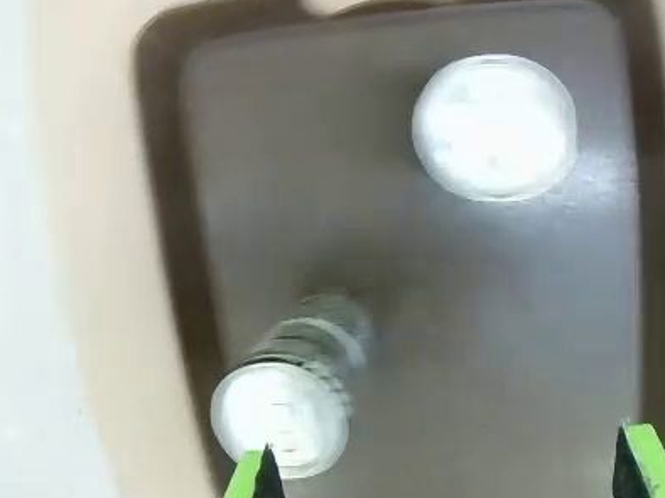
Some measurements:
I want to know how far point (134, 422) is from the camera.
A. 0.523 m B. 0.357 m
B. 0.357 m
What depth would a depth sensor at the camera report for point (397, 368)?
A. 0.186 m B. 0.330 m C. 1.040 m D. 0.586 m
B. 0.330 m
I want to know how far point (326, 108) is from the camera.
A. 0.307 m B. 0.672 m
A. 0.307 m
Point (397, 368) from point (365, 78), distance?
A. 0.230 m B. 0.156 m
B. 0.156 m
How distant is point (652, 81) from point (638, 171)?
A. 0.252 m B. 0.086 m C. 0.147 m D. 0.050 m
D. 0.050 m
the depth at point (365, 78)?
A. 0.818 m B. 0.496 m C. 1.348 m D. 0.301 m
D. 0.301 m
Can you estimate how far point (508, 397) is from point (134, 422)?
A. 0.227 m B. 0.113 m
A. 0.227 m
depth of point (508, 397)
A. 0.154 m B. 0.331 m C. 0.714 m
B. 0.331 m
